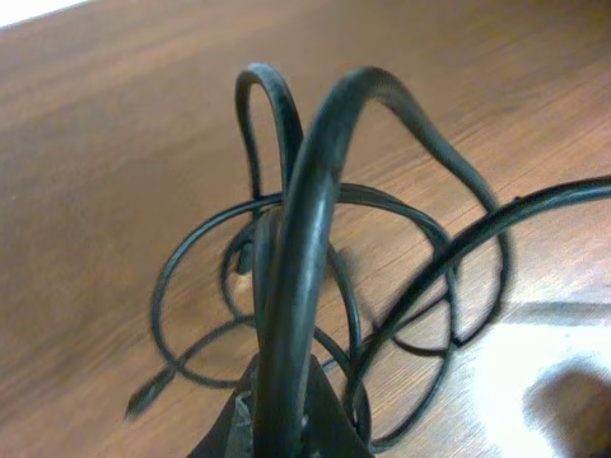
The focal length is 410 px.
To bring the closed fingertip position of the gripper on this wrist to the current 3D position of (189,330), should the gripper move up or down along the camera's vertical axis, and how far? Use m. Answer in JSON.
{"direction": "down", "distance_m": 0.057}

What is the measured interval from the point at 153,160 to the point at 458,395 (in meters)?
0.38

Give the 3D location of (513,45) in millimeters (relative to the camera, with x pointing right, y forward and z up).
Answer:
(295, 592, 261)

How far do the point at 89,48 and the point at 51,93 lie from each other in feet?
0.25

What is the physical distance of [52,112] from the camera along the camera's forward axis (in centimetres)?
44.0

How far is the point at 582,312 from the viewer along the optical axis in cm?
43.1

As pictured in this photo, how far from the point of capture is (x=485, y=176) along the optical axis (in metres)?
0.49

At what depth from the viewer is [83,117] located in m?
0.44

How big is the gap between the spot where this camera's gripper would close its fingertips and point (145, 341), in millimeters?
303

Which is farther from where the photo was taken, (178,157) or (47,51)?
(47,51)

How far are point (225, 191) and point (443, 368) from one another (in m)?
0.27

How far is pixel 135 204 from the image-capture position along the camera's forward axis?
1.343 feet

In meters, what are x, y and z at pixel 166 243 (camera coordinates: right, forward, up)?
(-0.135, 0.397, -0.014)

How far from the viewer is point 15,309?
35.2 centimetres

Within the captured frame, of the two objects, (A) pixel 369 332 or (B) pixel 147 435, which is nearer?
(B) pixel 147 435

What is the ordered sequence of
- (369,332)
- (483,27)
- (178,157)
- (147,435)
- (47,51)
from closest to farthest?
(147,435), (369,332), (178,157), (47,51), (483,27)

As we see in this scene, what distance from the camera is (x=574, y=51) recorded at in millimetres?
605

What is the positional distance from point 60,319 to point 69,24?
0.37 meters

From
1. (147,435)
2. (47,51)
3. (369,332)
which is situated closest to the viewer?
(147,435)

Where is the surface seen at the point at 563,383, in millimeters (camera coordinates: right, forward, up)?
(245, 397, -147)

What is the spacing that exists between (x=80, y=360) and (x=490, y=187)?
452 mm

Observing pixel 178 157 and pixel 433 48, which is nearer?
pixel 178 157

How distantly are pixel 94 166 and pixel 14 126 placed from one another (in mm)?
101

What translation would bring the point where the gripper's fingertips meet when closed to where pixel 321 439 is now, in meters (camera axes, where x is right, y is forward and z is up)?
(0.006, -0.035, 0.003)

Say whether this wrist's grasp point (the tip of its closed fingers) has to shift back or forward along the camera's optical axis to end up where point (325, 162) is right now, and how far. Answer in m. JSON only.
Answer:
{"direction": "back", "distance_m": 0.034}

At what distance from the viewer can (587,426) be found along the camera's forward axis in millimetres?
383

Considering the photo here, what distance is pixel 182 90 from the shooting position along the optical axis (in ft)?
1.56
